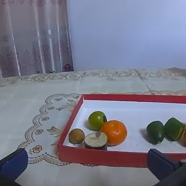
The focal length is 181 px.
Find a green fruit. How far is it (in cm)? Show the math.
Pixel: (96, 120)
Edge pixels: (90, 129), (102, 112)
Apparent size = sqrt((102 - 90)**2 + (129 - 112)**2) = 21 px
Real size ~ 3.9 cm
Distance from the camera = focal length * real size / apparent size = 181 * 3.9 / 21 = 33.6 cm
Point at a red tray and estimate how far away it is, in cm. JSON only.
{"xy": [141, 159], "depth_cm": 23.6}
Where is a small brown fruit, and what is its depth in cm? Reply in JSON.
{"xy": [76, 136], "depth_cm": 29.4}
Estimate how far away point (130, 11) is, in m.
1.065
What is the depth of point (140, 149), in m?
0.283
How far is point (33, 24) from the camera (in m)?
1.082
